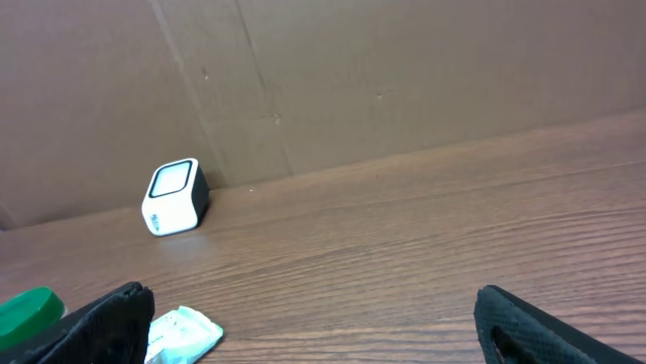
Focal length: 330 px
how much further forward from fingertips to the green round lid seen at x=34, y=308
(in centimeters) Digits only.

16.0

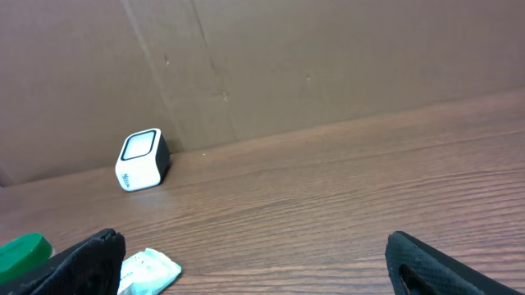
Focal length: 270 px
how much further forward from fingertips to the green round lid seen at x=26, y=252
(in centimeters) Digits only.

15.7

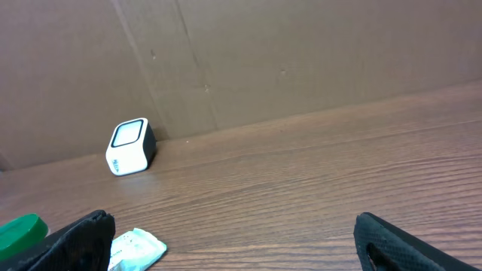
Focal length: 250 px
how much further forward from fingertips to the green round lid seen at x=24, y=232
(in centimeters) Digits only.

15.7

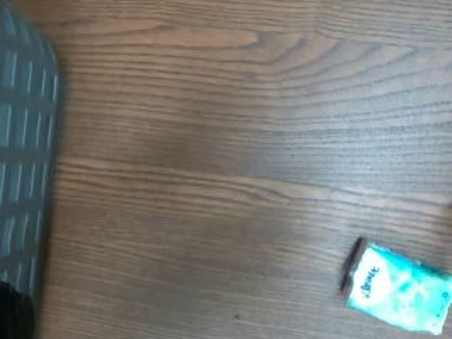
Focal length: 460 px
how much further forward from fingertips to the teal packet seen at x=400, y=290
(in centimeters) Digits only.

19.1

